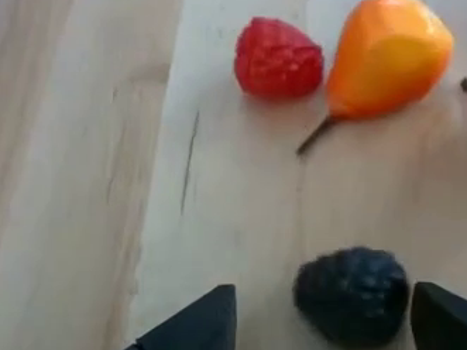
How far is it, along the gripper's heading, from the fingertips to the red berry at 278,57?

4.2 centimetres

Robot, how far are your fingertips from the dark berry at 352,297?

1.0 centimetres

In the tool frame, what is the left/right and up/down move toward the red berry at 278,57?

1.4 centimetres left, then 5.6 centimetres up

